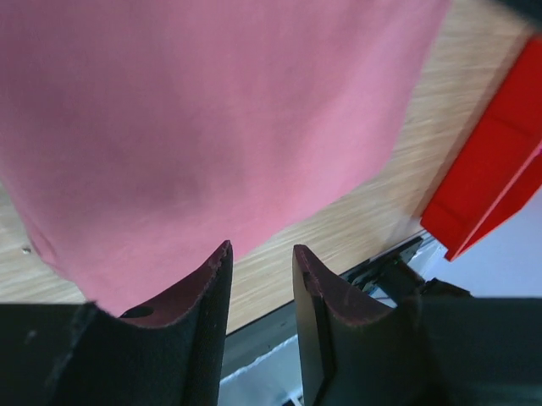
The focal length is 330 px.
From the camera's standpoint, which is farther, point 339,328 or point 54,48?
point 54,48

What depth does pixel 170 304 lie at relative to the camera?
7.6 cm

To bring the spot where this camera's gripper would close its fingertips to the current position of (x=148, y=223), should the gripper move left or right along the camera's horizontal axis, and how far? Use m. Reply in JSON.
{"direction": "left", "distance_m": 0.059}

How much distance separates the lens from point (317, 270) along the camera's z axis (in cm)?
10.5

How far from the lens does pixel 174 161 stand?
0.505 feet

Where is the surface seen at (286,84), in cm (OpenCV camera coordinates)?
(0.8, -6.2, 16.9)

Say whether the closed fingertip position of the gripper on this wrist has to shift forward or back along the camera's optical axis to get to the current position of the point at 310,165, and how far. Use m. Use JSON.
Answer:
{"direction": "forward", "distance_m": 0.069}

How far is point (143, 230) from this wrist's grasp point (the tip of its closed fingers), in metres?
0.07

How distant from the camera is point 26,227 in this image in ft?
0.46

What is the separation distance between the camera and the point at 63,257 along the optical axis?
0.497 ft

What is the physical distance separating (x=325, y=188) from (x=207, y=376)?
0.19m

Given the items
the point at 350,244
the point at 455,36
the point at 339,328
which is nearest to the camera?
the point at 339,328

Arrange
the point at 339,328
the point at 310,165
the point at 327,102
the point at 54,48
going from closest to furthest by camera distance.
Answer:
the point at 339,328 < the point at 54,48 < the point at 327,102 < the point at 310,165

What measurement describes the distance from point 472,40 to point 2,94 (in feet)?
1.16

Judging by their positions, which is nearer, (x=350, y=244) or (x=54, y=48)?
(x=54, y=48)

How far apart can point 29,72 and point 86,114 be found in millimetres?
21

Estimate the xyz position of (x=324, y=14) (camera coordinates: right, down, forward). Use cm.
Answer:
(2.6, -9.3, 16.1)

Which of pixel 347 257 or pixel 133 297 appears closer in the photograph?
pixel 133 297

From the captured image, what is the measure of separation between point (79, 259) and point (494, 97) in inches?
18.77

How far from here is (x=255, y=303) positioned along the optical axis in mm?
372

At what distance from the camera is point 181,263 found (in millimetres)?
201

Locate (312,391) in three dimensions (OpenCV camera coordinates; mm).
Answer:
(10, 47, 83)

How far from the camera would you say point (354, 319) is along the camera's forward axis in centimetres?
6.3

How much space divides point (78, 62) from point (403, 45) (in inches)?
7.22

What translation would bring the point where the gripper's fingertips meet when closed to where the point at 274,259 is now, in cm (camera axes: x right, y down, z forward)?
(0.6, 3.7, 18.6)

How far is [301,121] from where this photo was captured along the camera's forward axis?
188mm

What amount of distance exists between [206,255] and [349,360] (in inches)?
6.54
